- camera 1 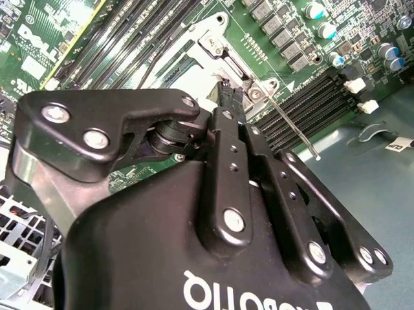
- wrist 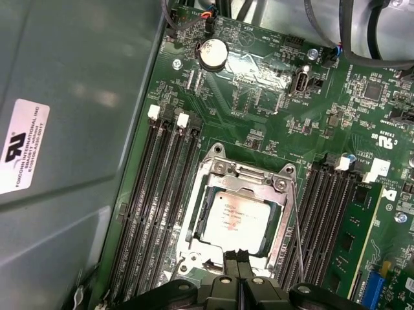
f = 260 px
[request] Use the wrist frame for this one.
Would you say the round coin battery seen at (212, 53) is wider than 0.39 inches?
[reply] Yes.
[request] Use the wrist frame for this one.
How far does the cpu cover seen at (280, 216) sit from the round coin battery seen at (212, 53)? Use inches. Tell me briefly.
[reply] It comes to 5 inches.
